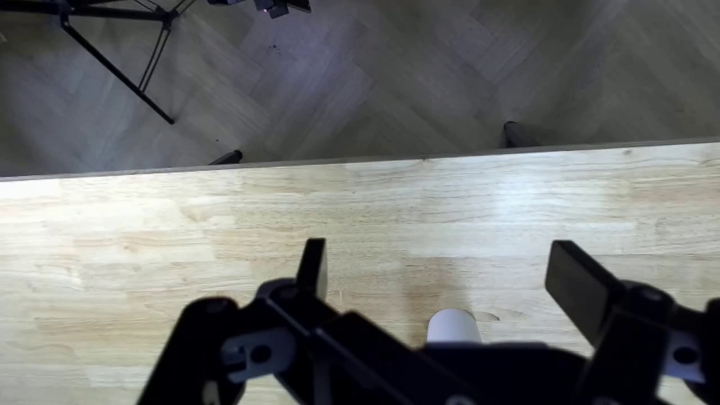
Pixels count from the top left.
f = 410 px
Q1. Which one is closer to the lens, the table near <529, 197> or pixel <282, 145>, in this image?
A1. the table near <529, 197>

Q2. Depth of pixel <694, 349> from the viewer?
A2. 11.2cm

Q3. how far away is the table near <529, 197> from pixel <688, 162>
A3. 17.5cm

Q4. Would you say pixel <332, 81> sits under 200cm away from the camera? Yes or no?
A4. yes

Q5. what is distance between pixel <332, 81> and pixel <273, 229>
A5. 85.8cm

